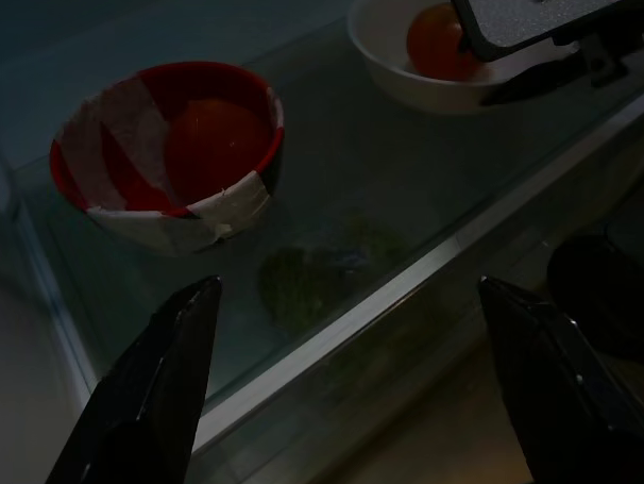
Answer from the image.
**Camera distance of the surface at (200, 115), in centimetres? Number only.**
27.2

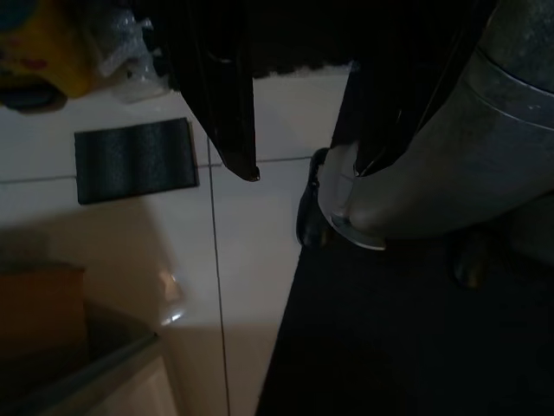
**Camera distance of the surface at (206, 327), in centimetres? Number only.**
64.6

